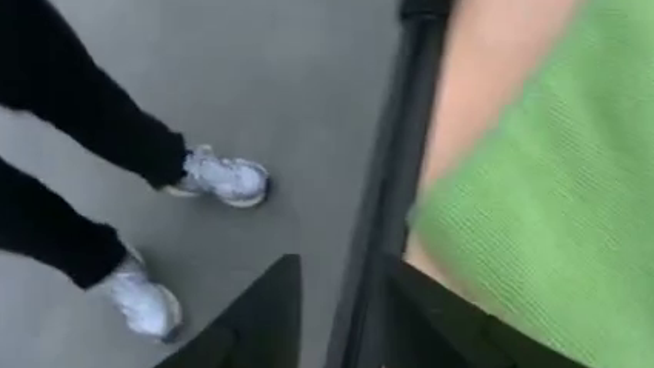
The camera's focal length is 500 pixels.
Q: Tell me the distance from the viewpoint to the green towel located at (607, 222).
A: 16.4 centimetres.
Q: How far left or right should I steer the arm to line up with the green towel?
A: Right 9.1 centimetres.
